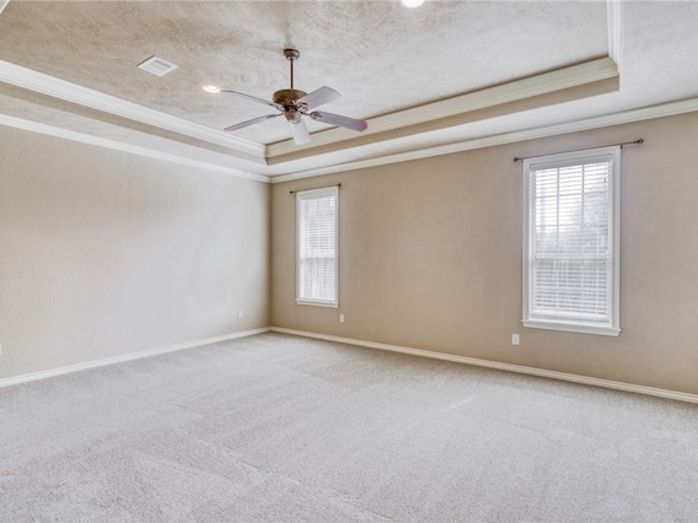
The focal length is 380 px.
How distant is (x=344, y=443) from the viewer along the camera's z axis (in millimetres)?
2705

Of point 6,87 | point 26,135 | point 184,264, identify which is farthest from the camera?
point 184,264

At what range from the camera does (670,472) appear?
2270mm

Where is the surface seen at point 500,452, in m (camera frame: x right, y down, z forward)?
(1.03, 1.29, 2.54)

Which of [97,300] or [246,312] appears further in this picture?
[246,312]

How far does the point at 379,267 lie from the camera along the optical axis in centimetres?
553

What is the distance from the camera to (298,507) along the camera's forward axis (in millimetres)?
2019

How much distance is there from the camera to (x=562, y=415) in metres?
3.11

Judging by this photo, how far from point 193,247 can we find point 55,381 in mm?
2323

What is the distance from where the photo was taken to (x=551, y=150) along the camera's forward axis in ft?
13.4

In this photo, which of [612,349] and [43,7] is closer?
[43,7]

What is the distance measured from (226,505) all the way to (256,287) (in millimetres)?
4808

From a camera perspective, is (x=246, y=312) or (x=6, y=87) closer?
(x=6, y=87)

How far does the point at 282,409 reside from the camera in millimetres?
3320

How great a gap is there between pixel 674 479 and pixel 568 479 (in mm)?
622

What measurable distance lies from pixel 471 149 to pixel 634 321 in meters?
2.54

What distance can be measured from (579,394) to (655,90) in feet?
9.14

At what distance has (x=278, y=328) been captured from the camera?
22.4 ft

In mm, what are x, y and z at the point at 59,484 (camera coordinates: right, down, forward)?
(-1669, 1289, 2257)

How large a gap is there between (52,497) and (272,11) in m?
3.22

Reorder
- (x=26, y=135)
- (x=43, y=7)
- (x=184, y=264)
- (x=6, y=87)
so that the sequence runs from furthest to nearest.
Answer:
(x=184, y=264) → (x=26, y=135) → (x=6, y=87) → (x=43, y=7)

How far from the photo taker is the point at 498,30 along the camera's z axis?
9.11 ft

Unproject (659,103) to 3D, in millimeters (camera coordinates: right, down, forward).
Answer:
(2869, -1458, 3438)
